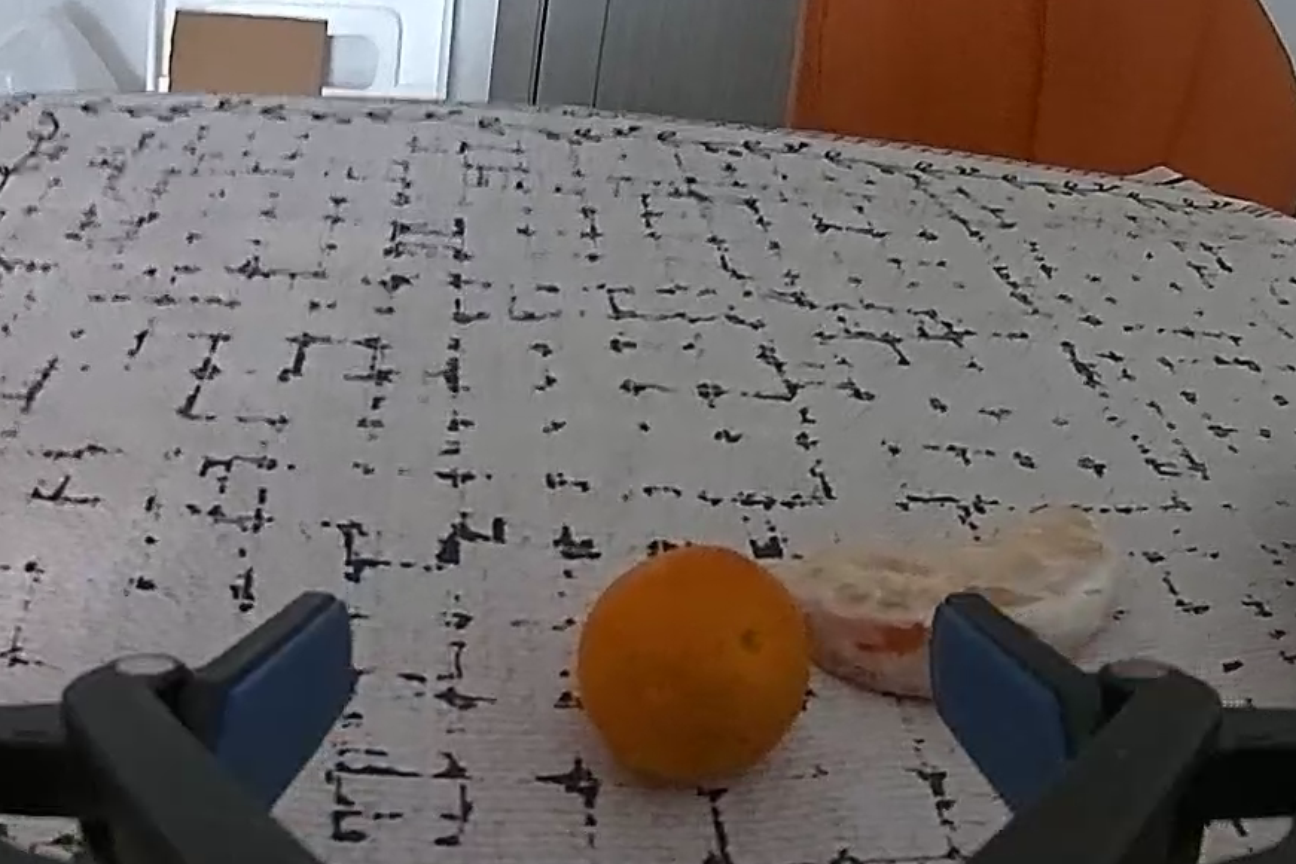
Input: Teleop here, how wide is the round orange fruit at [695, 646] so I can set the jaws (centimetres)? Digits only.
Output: 4.0
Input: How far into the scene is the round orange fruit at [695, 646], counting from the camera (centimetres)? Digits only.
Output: 17.7
